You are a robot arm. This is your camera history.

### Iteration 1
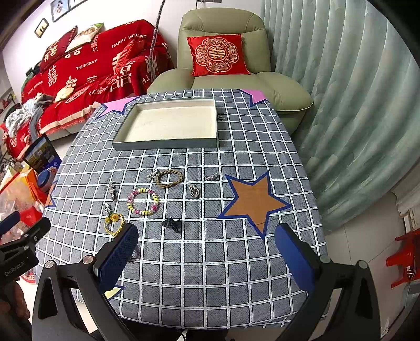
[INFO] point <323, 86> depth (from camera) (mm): 617
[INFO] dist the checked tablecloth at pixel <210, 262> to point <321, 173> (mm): 822
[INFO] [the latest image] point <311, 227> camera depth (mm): 280

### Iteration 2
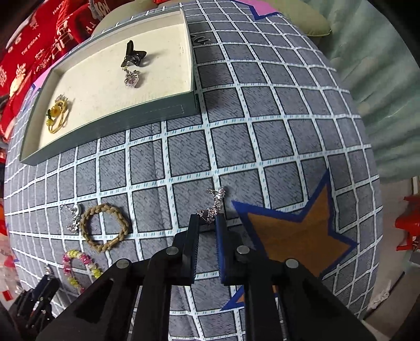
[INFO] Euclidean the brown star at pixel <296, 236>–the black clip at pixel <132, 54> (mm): 252
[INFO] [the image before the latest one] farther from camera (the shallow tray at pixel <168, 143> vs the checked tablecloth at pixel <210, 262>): shallow tray
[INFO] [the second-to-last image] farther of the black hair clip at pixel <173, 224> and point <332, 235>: point <332, 235>
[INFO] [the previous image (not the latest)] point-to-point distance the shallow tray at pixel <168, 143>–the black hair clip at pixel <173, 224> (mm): 206
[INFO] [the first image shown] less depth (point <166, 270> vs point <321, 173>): point <166, 270>
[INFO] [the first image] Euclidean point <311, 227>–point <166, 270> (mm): 303
